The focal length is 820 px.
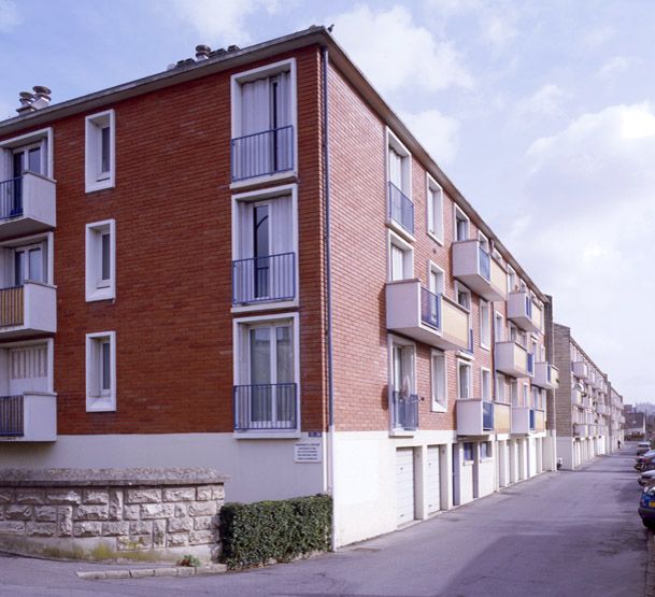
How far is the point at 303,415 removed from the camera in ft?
52.5

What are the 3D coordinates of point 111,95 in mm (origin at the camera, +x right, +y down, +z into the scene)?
(-4974, -4677, 18891)

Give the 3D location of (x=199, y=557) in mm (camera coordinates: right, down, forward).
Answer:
(-1986, 4022, 12742)

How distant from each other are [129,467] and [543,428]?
34048mm

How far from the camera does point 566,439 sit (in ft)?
178

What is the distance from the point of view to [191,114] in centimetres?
1802

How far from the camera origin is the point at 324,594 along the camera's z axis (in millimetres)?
11266

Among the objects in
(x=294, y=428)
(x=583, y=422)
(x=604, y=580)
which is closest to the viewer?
(x=604, y=580)

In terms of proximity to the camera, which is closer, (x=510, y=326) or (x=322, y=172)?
(x=322, y=172)

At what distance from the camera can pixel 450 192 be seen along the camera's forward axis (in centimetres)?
2634

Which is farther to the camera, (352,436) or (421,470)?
(421,470)

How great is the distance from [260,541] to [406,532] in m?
6.57

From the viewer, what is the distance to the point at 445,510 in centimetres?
2436

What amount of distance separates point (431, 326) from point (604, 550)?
6.63m

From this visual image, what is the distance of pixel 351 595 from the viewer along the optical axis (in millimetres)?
11266

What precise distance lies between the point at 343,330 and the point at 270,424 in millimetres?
2437

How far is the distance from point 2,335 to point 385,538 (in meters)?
10.2

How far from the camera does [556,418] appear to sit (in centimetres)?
5506

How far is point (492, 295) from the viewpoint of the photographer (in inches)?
1219

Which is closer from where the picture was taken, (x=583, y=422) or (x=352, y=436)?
(x=352, y=436)

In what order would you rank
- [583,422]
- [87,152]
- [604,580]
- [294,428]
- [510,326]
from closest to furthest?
[604,580] → [294,428] → [87,152] → [510,326] → [583,422]

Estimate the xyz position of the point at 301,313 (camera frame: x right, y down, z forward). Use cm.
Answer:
(-51, 30, 1636)

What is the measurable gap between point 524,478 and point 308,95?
2933 centimetres
